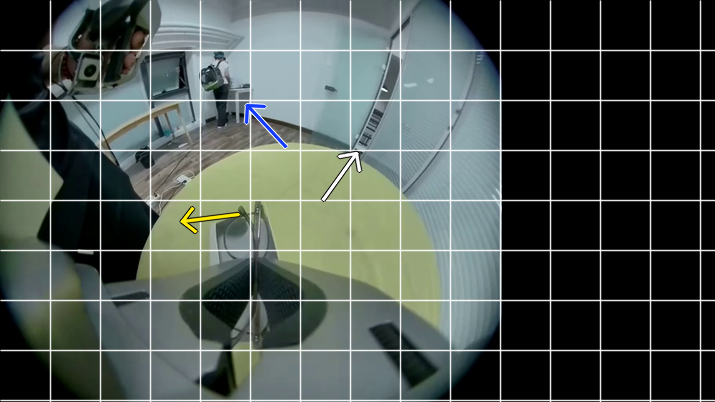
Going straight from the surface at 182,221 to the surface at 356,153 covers 2.98 m.
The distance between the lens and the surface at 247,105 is 2.57 m.
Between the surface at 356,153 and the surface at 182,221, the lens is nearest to the surface at 182,221.
